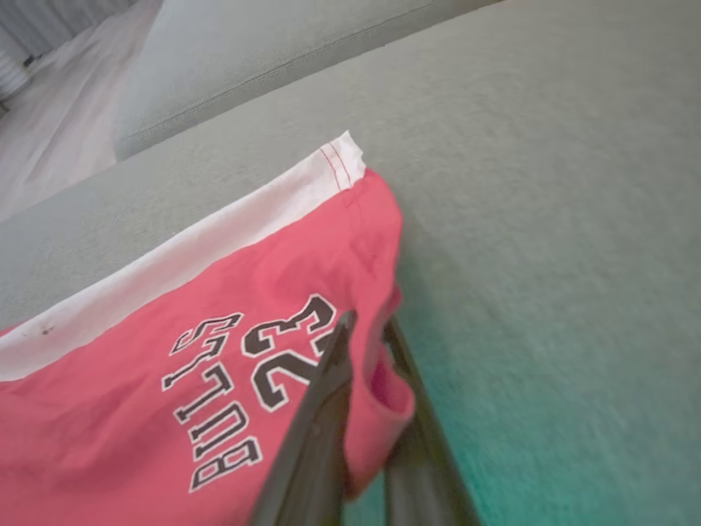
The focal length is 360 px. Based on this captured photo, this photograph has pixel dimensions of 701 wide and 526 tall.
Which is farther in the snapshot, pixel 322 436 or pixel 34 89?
pixel 34 89

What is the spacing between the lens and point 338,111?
250 mm

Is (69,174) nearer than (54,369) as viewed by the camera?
No

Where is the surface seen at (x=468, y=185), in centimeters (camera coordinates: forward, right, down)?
(17.3, 5.6, -3.7)

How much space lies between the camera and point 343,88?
272 millimetres

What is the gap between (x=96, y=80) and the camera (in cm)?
200.8

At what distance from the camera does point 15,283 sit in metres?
0.252

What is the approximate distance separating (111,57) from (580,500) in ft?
9.385

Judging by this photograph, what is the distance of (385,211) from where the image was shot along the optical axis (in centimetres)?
14.2

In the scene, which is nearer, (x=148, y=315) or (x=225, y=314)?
(x=225, y=314)

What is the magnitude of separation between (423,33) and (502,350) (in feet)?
0.891

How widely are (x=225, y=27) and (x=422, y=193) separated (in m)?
0.473

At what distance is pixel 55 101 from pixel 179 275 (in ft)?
8.623

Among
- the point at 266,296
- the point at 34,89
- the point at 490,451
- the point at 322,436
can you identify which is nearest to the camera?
the point at 322,436

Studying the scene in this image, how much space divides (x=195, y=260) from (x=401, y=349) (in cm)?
13.0

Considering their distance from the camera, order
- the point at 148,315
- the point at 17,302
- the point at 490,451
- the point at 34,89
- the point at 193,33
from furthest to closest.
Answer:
the point at 34,89 > the point at 193,33 > the point at 17,302 > the point at 148,315 > the point at 490,451

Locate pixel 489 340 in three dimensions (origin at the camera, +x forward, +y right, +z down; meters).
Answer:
(0.128, 0.051, 0.028)

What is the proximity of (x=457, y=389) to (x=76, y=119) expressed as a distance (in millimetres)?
2209

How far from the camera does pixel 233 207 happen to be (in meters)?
0.181

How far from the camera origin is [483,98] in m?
0.210

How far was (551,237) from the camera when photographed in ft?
0.474

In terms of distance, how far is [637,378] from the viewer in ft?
0.354

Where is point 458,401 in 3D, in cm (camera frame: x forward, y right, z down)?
(12.0, 3.7, 4.8)
